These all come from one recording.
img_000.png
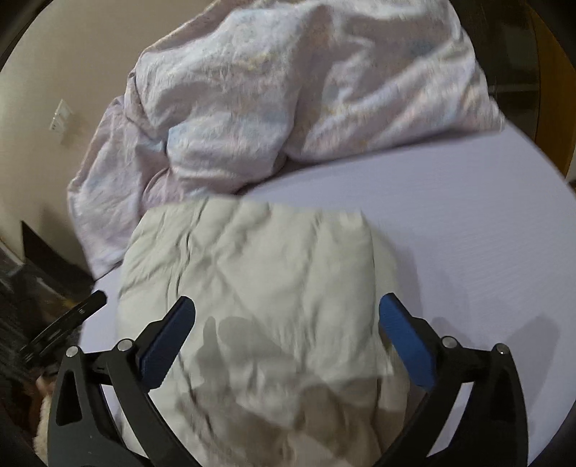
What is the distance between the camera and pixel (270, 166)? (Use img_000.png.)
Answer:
Looks like 13.2 in.
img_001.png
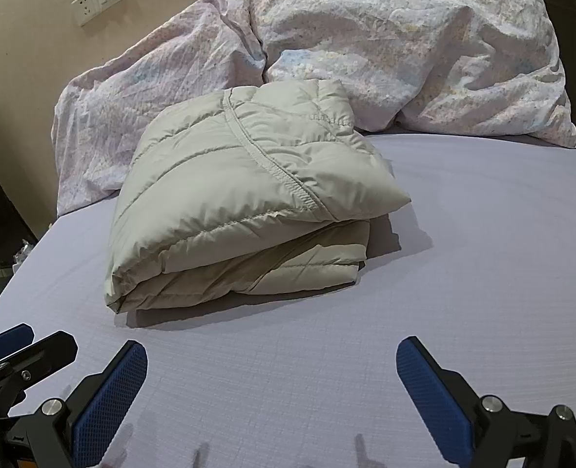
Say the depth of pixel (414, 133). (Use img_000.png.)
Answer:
Pixel (414, 133) sits about 9.9 in away.
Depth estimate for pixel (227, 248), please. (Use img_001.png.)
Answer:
9.2 in or so.
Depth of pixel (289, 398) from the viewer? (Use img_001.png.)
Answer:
The camera is 7.6 in from pixel (289, 398).
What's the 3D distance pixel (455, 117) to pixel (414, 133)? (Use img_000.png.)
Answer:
Approximately 2.9 in.
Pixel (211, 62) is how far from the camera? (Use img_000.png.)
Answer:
It's about 9.0 in away.
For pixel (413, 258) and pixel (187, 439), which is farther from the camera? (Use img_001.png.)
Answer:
The more distant is pixel (413, 258).
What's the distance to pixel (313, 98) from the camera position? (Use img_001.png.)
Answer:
Maybe 12.8 in.
